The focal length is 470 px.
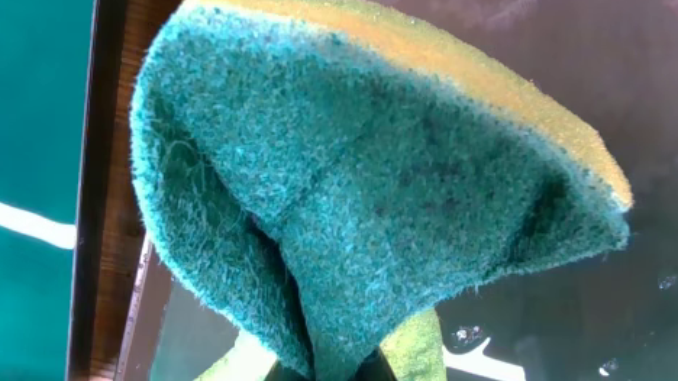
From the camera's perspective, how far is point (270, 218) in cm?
7.4

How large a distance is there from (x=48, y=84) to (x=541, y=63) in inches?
7.31

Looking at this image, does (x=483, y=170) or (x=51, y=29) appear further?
(x=51, y=29)

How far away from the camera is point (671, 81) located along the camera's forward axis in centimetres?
18.3

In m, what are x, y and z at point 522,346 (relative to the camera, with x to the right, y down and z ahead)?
(0.089, 0.076, 0.229)

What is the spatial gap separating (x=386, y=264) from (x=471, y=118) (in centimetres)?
2.5

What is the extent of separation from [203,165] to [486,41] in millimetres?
139

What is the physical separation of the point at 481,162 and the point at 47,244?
0.197 meters

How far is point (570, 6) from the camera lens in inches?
6.76

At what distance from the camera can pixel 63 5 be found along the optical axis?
0.535ft

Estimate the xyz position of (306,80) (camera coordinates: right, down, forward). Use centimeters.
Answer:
(-0.4, -1.4, 6.1)

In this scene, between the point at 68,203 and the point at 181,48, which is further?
the point at 68,203

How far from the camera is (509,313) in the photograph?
8.72 inches

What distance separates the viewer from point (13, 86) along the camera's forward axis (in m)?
0.173

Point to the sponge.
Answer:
(362, 190)

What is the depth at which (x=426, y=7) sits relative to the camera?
170mm

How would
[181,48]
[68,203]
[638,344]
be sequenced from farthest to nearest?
[638,344] → [68,203] → [181,48]

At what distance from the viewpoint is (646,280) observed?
21.7 centimetres
